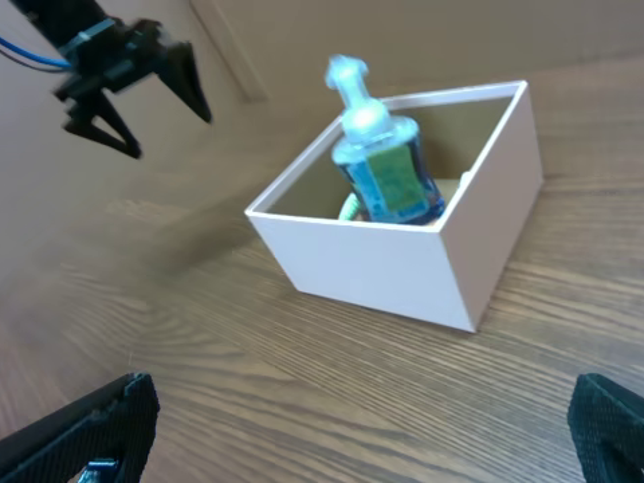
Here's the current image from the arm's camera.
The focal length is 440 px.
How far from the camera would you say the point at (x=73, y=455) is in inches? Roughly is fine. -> 3
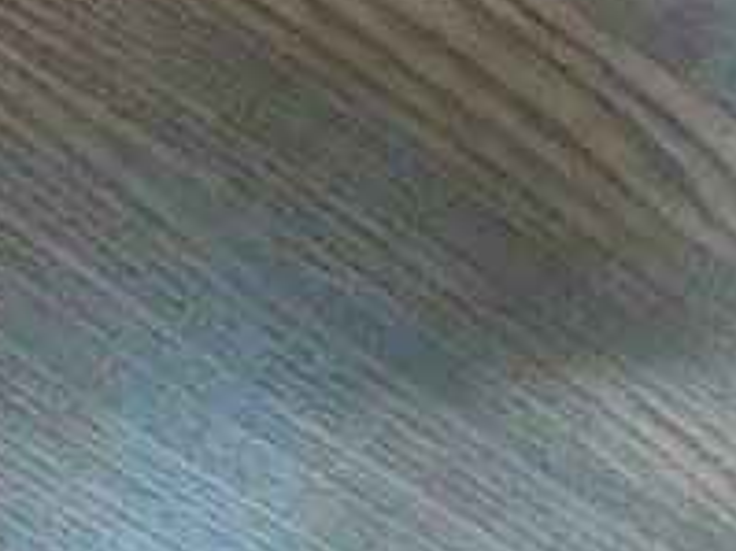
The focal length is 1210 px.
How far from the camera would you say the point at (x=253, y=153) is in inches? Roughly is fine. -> 9
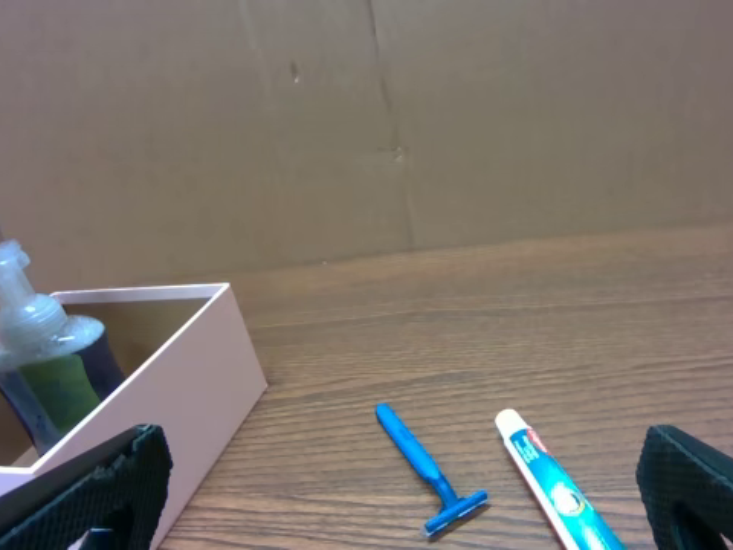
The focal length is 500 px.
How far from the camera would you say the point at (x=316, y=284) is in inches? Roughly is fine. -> 24
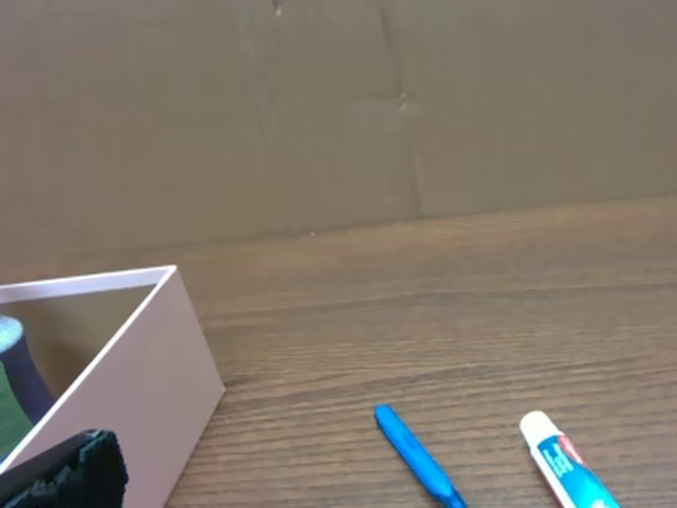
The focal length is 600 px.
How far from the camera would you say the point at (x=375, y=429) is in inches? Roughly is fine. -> 15
